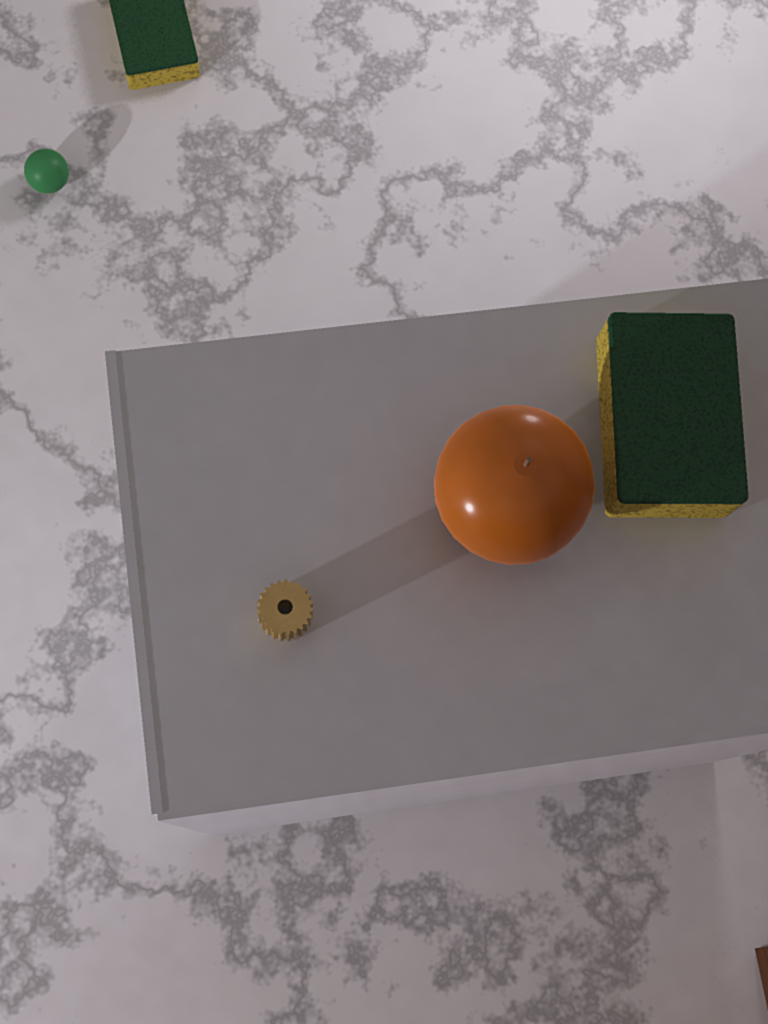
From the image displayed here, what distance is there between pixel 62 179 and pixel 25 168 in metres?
0.034

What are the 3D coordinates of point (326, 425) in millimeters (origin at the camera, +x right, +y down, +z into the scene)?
(-31, -47, 750)

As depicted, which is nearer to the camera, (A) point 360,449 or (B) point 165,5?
(A) point 360,449

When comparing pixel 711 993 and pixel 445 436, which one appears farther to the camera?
pixel 711 993

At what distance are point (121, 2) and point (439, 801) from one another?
30.82 inches

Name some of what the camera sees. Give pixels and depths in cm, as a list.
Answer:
- ball (46, 171): 122.4 cm

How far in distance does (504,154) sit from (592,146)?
8.5 centimetres

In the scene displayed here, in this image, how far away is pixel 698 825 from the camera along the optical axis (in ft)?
3.789

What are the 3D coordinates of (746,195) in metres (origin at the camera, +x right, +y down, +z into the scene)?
(0.344, -0.300, 1.302)

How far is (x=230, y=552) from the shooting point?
729mm

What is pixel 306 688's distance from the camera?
0.714m

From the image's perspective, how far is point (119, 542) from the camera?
118.4 cm

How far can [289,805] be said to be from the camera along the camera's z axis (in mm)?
746

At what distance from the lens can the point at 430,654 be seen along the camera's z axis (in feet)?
2.369

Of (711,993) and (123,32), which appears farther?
(123,32)

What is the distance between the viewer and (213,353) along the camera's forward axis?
756mm

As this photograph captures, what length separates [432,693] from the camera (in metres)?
0.717

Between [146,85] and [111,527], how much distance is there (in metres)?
0.425
